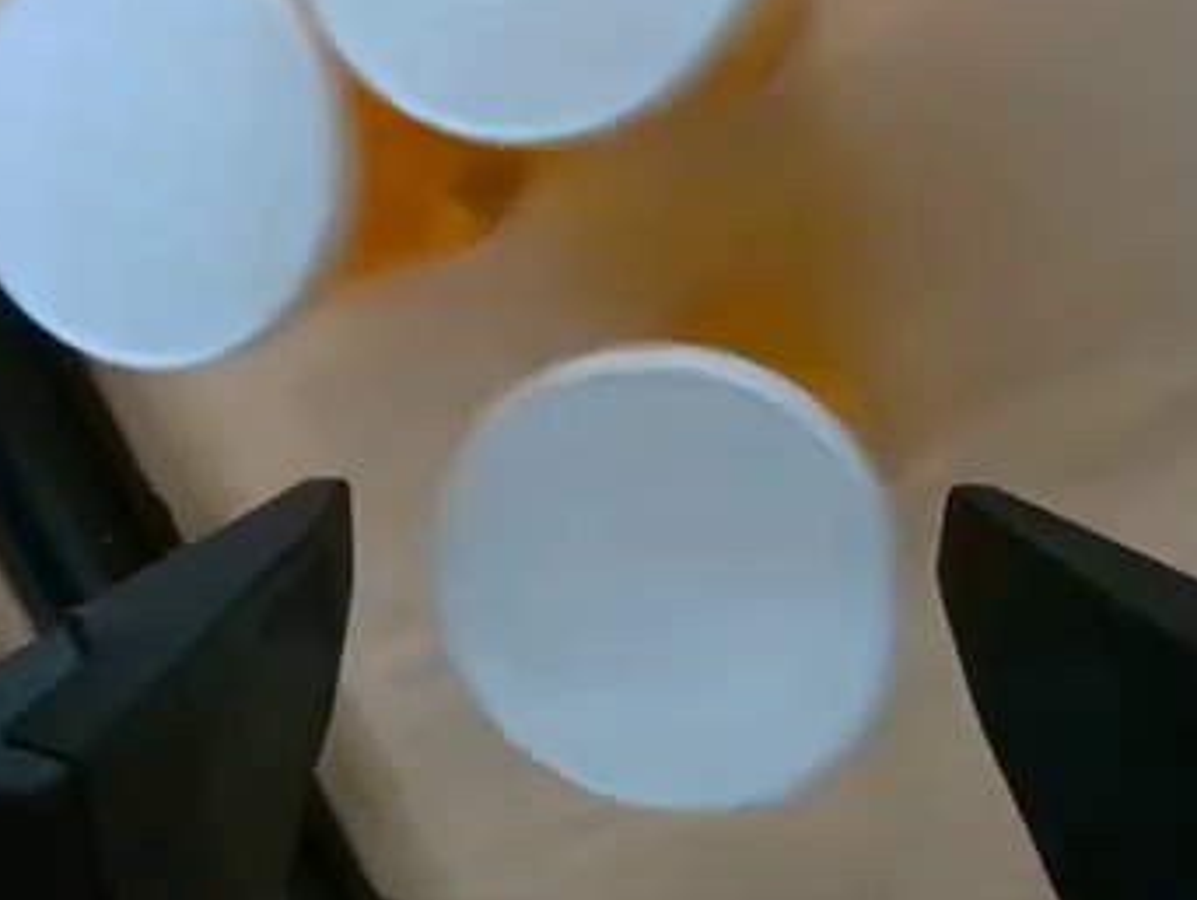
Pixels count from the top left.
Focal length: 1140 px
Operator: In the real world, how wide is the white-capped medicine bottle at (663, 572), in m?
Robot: approx. 0.044 m
